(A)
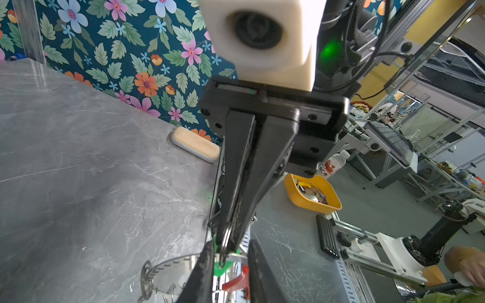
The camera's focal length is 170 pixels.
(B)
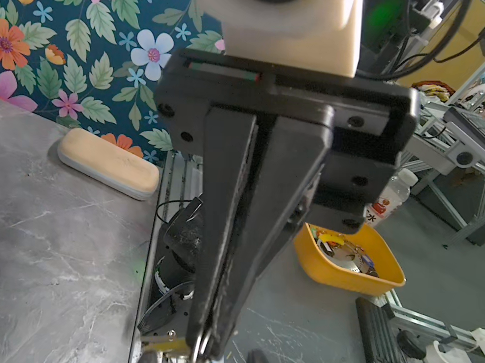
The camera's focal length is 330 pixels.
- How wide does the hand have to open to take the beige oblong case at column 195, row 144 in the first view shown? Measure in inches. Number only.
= 2.7
